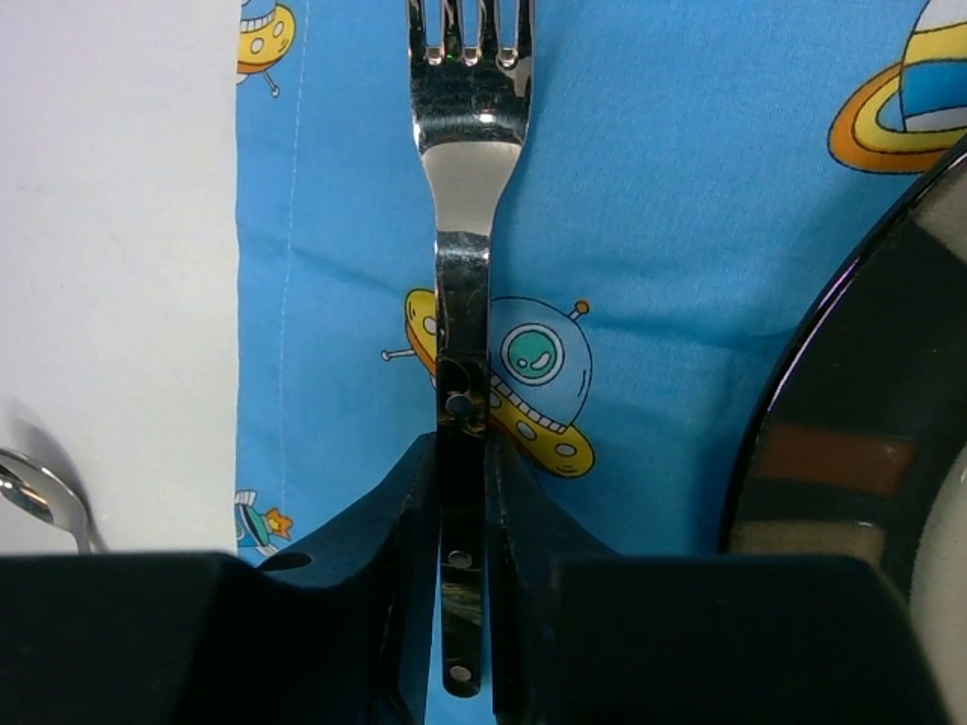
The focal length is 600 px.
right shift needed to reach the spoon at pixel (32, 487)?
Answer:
no
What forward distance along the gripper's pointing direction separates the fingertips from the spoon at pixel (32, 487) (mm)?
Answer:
52 millimeters in the pointing direction.
